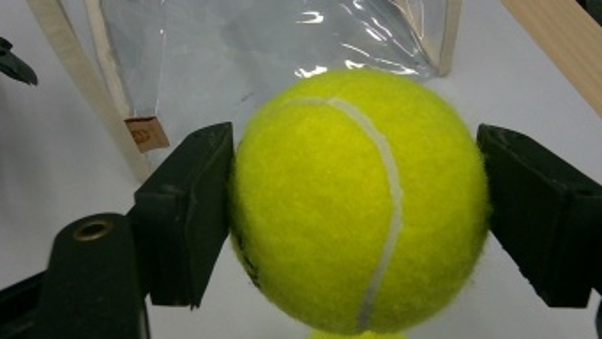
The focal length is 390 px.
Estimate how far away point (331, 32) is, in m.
0.325
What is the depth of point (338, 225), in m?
0.074
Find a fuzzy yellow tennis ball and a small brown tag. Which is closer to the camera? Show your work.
Fuzzy yellow tennis ball: at (361, 200), depth ≈ 7.4 cm
Small brown tag: at (145, 126), depth ≈ 22.4 cm
Depths: 7.4 < 22.4
Answer: fuzzy yellow tennis ball
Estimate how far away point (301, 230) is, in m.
0.075
